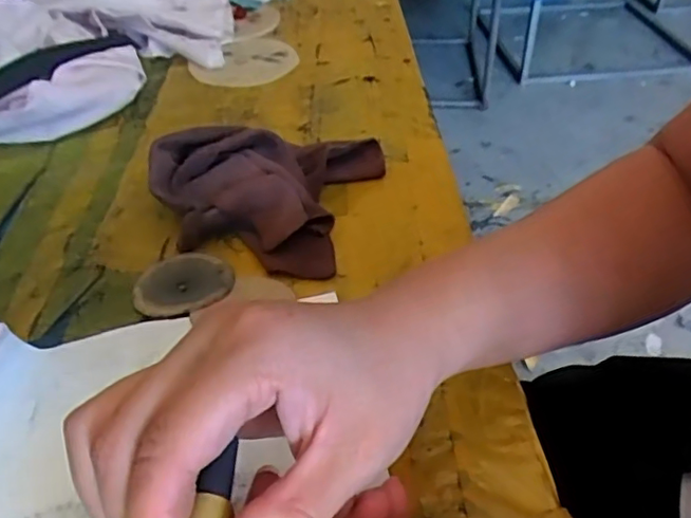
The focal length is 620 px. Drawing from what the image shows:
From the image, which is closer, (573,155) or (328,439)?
(328,439)

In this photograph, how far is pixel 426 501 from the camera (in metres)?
0.269

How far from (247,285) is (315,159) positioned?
114 millimetres

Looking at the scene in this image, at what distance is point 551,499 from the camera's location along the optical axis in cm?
27.0

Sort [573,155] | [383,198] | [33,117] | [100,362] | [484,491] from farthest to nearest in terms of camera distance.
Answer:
1. [573,155]
2. [33,117]
3. [383,198]
4. [100,362]
5. [484,491]

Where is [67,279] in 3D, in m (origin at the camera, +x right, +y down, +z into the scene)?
(-0.174, 0.013, 0.387)

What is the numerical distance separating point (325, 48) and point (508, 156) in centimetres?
112.7

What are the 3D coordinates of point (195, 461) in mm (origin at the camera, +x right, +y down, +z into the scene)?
(-41, 55, 168)

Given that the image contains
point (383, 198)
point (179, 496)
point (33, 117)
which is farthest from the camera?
point (33, 117)

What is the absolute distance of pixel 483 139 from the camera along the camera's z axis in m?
1.706

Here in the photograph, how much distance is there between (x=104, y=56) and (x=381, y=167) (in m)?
0.282

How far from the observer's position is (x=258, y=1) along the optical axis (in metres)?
0.703

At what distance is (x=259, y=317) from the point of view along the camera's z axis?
0.183m

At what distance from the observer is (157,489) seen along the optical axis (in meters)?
0.164

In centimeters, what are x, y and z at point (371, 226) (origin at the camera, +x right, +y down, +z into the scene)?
(1.7, -2.2, 41.7)

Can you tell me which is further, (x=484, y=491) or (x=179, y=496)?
(x=484, y=491)

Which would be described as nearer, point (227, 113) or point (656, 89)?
point (227, 113)

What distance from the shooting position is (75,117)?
50.2 cm

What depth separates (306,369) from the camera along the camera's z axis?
182 millimetres

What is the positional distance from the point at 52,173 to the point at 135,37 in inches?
8.81

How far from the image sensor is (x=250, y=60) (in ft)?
1.976

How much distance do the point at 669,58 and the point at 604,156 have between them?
0.527 m

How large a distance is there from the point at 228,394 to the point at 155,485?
30 millimetres
